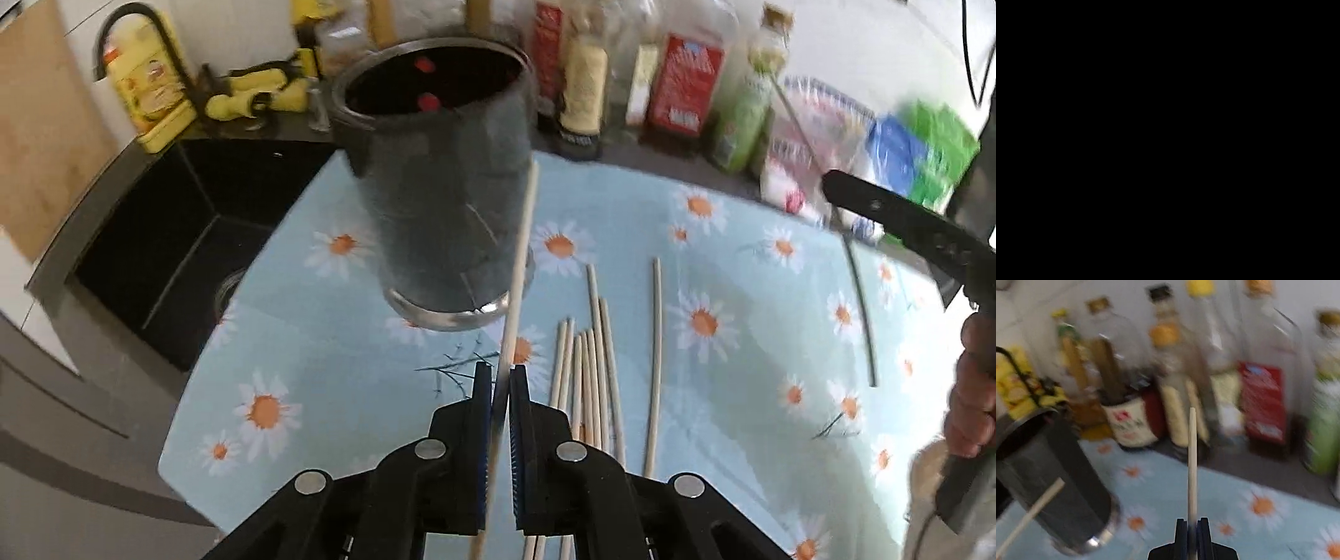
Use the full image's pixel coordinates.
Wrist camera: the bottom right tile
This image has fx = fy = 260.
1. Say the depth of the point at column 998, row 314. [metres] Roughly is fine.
About 0.71 metres
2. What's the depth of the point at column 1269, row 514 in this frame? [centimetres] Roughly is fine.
About 27 centimetres
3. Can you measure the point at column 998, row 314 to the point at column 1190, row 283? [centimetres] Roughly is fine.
About 80 centimetres
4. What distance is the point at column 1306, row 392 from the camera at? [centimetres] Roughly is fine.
About 31 centimetres
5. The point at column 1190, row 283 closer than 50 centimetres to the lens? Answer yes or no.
Yes
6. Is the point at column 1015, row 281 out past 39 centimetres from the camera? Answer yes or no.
Yes
